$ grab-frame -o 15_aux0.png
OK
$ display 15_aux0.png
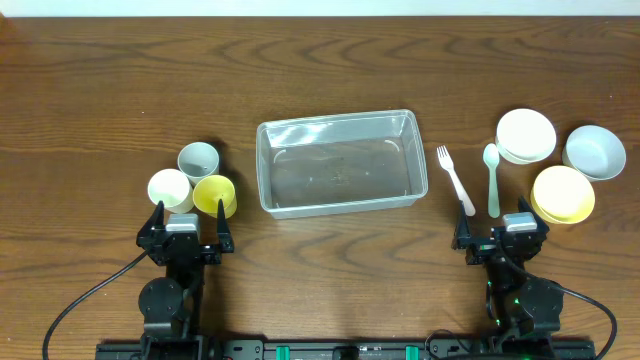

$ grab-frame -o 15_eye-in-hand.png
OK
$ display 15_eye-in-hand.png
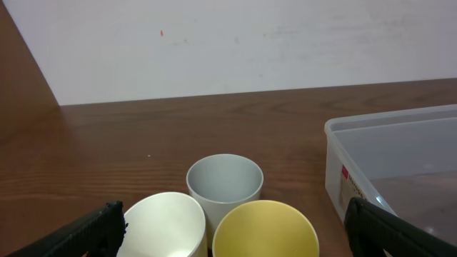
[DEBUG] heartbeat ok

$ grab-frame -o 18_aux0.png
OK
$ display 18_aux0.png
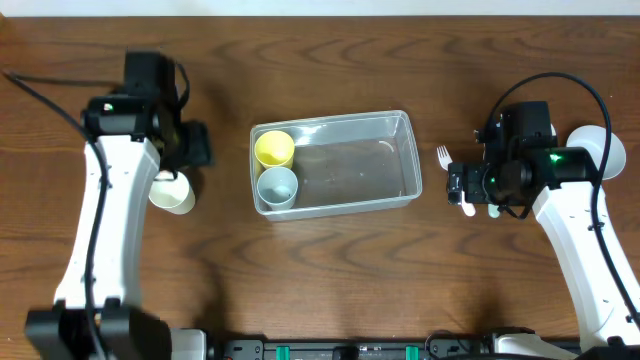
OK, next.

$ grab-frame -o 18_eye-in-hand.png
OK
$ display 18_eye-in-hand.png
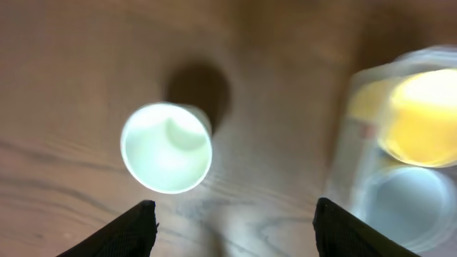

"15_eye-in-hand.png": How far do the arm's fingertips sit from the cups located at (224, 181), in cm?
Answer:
18.3
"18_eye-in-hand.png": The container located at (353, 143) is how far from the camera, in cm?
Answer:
26.0
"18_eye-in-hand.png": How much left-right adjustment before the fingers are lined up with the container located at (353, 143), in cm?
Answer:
right: 13.8
